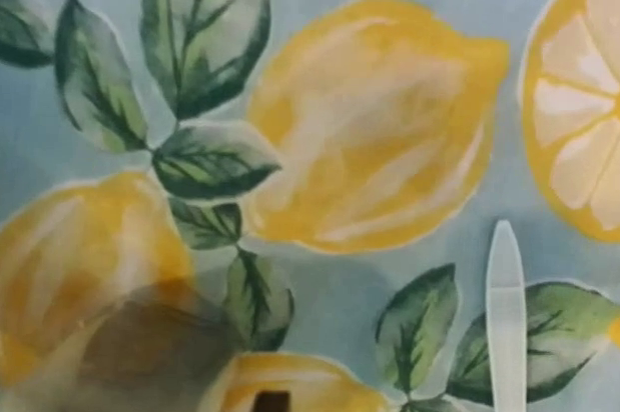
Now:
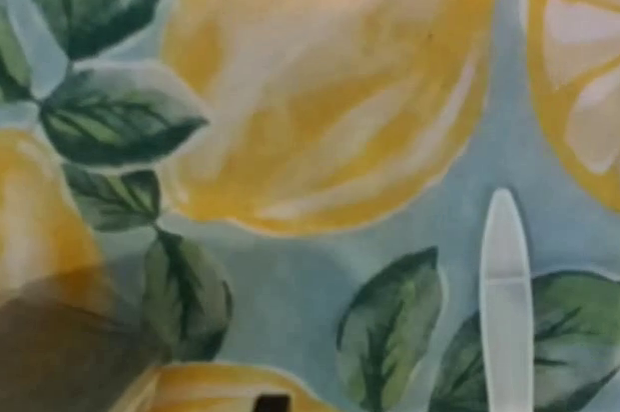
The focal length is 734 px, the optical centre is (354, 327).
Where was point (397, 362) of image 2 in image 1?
[422, 352]
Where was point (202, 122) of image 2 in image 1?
[277, 167]
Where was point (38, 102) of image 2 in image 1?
[151, 151]
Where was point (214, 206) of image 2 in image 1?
[284, 231]
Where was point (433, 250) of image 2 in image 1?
[451, 265]
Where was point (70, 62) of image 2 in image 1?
[178, 121]
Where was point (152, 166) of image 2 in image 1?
[236, 200]
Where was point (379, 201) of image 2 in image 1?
[410, 228]
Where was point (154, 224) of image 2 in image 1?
[236, 244]
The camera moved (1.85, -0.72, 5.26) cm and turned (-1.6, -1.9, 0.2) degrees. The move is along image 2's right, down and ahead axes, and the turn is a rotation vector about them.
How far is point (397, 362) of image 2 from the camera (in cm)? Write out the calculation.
Match in image 1: (422, 352)
Lens distortion: small
With the camera's turn undone = (422, 352) rotated by (1.6, 1.9, -0.2) degrees = (447, 331)
Shift in x = 447 − 397 = 50 px
Pixels from centre = 447 − 354 = 93 px
Depth = (focal length × move right − pixels from centre × move ahead) ÷ shift = (734 × 1.85 − 93 × 5.26) ÷ 50 = (1357.9 − 489.18) ÷ 50 = 868.72 ÷ 50 = 17.4 cm
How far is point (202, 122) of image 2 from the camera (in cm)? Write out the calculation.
Match in image 1: (277, 167)
Lens distortion: small
With the camera's turn undone = (277, 167) rotated by (1.6, 1.9, -0.2) degrees = (301, 146)
Shift in x = 301 − 202 = 99 px
Pixels from centre = 301 − 354 = -53 px
Depth = (focal length × move right − pixels from centre × move ahead) ÷ shift = (734 × 1.85 − (-53) × 5.26) ÷ 99 = (1357.9 − (-278.78)) ÷ 99 = 1636.68 ÷ 99 = 16.5 cm
